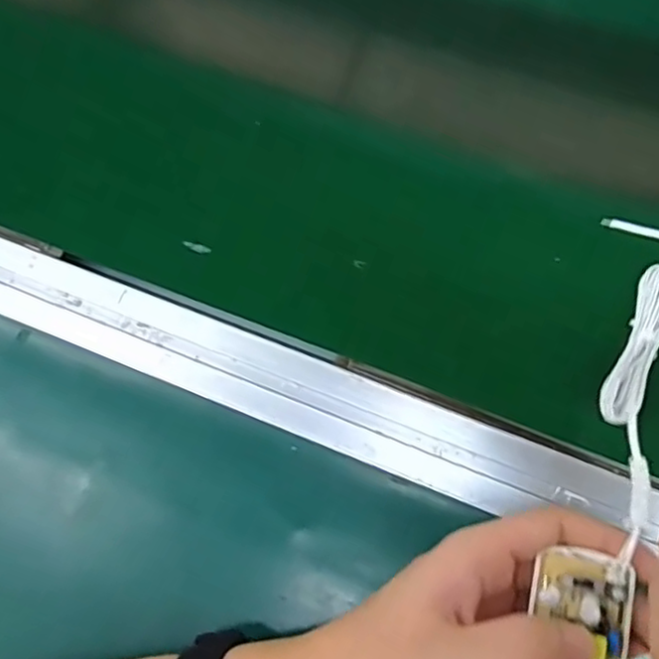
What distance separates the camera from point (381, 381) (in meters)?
0.359

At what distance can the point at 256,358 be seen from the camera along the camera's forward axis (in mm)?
378

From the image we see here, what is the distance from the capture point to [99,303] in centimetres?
40.5

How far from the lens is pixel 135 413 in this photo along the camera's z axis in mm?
370

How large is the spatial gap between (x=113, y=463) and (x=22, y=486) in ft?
0.157

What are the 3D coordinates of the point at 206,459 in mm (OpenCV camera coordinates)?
(-60, 67, 364)

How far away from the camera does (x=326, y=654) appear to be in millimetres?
267

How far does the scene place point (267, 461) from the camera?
357 mm

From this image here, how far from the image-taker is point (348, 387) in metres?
0.359

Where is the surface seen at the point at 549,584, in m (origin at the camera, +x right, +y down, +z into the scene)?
(0.089, 0.103, 0.268)

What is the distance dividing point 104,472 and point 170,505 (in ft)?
0.124

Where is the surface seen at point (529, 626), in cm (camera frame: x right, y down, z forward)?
(7.2, 10.7, 23.9)

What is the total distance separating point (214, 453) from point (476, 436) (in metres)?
0.134

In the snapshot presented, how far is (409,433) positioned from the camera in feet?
1.154

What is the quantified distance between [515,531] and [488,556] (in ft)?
0.052

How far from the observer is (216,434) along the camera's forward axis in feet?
1.192

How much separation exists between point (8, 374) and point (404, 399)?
20.8 cm

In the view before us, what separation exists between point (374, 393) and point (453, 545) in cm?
10.5
